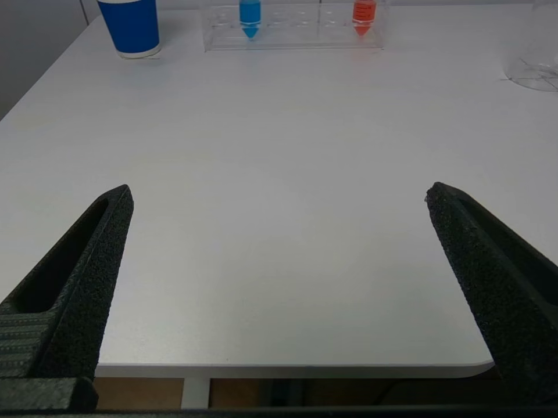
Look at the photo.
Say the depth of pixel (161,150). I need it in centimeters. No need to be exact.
35 centimeters

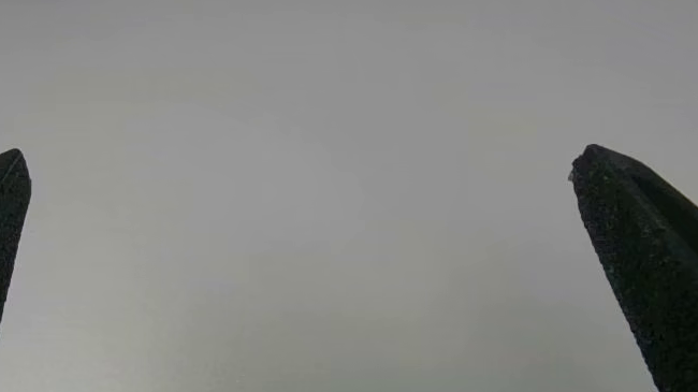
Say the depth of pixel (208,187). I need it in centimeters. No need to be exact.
30 centimeters

